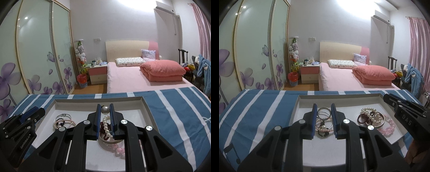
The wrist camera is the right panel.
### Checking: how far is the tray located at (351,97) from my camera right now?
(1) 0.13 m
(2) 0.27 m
2

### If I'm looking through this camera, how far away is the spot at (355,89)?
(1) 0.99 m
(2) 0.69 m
1

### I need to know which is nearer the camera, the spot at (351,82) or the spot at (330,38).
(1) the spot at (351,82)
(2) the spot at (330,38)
1

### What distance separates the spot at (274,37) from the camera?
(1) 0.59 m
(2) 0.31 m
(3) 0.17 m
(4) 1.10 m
4

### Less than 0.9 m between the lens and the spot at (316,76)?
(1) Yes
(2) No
2

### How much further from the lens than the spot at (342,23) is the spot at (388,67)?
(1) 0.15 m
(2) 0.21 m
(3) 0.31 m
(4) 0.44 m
3

